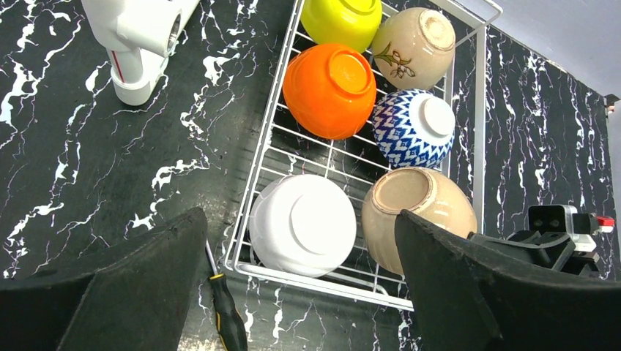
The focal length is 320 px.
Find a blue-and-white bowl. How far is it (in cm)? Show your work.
Location: (412, 115)
Edges: (373, 128), (454, 128)
Apparent size = 454 - 373 = 81 px
True size: about 9.5 cm
Distance = focal length * true size / apparent size = 320 * 9.5 / 81 = 37.5 cm
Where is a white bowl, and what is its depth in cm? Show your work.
Location: (302, 216)
Edges: (250, 212), (355, 235)
Apparent size = sqrt((355 - 250)^2 + (235 - 212)^2) = 107 px
True size: about 10.2 cm
Distance = focal length * true size / apparent size = 320 * 10.2 / 107 = 30.5 cm
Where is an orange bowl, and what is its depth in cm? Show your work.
Location: (329, 85)
Edges: (314, 134), (344, 45)
Apparent size = sqrt((344 - 314)^2 + (134 - 45)^2) = 94 px
True size: about 9.9 cm
Distance = focal length * true size / apparent size = 320 * 9.9 / 94 = 33.7 cm
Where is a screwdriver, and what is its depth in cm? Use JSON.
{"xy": [229, 322], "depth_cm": 30.9}
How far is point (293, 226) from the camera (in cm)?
27.7
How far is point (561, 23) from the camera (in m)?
0.636
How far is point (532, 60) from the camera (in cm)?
66.7
